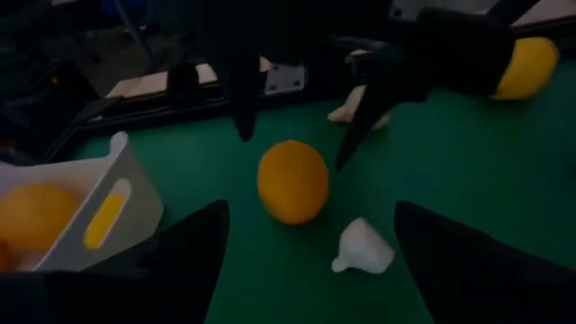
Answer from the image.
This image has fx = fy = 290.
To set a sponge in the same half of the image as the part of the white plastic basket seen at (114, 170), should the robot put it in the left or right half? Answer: Left.
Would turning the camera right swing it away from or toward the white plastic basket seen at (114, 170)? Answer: Away from.
